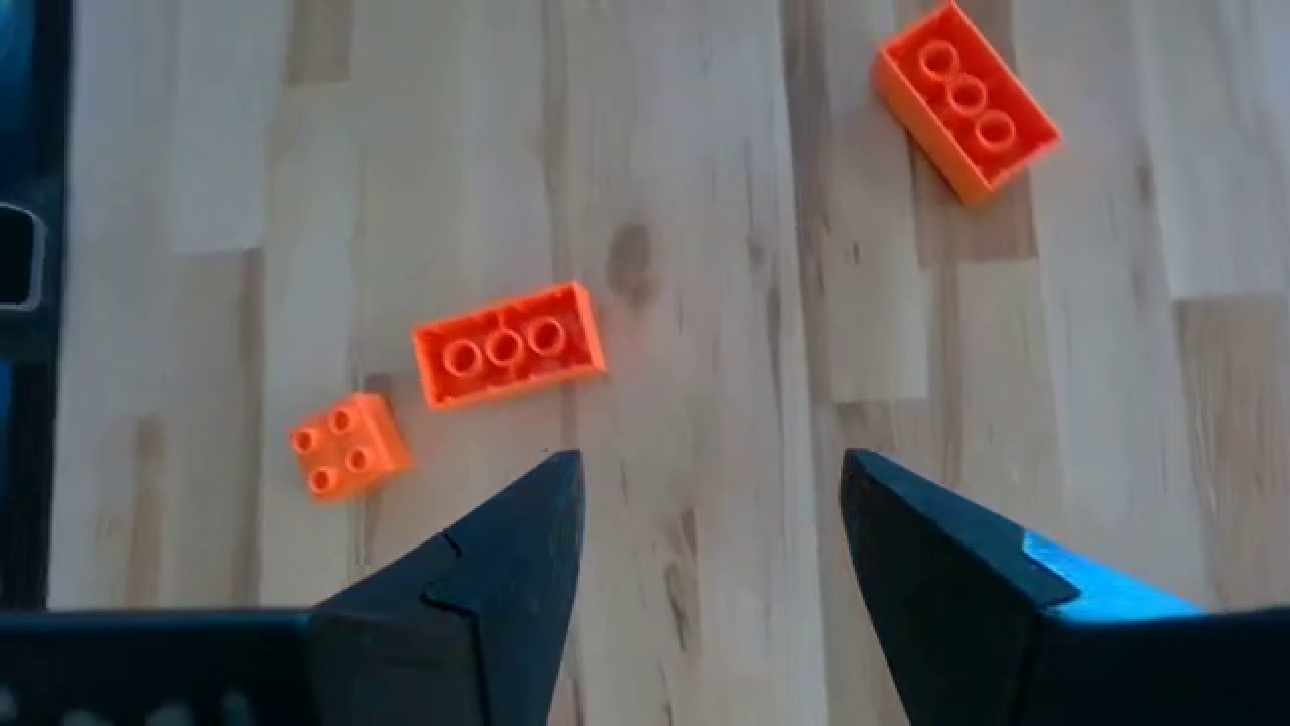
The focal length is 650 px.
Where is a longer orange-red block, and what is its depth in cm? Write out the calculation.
Location: (517, 345)
Endpoints: (420, 369), (593, 325)
Apparent size = √((593 - 420)² + (369 - 325)²) = 179 px
Real size ≈ 6.7 cm
Depth = focal length · real size / apparent size = 650 · 6.7 / 179 = 24.3 cm
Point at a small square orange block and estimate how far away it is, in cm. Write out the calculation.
Location: (347, 444)
Endpoints: (329, 410), (368, 488)
Apparent size = √((368 - 329)² + (488 - 410)²) = 87 px
Real size ≈ 3.2 cm
Depth = focal length · real size / apparent size = 650 · 3.2 / 87 = 23.9 cm
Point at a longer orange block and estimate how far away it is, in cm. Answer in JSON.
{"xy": [978, 124], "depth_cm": 22.7}
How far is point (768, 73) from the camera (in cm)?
26.1
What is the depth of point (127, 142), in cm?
28.6
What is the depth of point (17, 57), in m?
0.290
